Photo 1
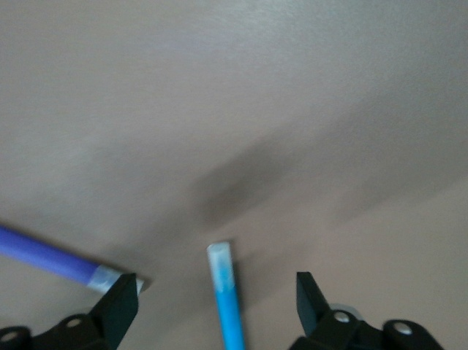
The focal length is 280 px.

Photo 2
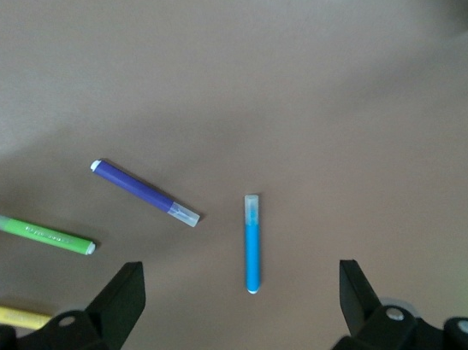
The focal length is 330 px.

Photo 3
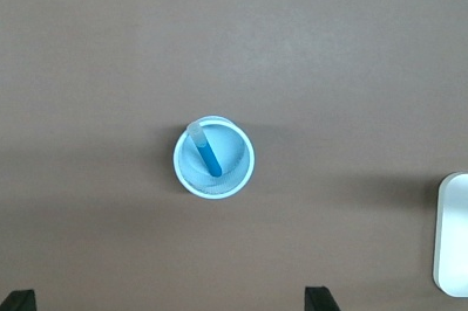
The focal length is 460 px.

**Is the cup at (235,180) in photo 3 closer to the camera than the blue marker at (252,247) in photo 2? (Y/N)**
N

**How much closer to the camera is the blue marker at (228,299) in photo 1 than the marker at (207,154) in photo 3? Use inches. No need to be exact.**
14

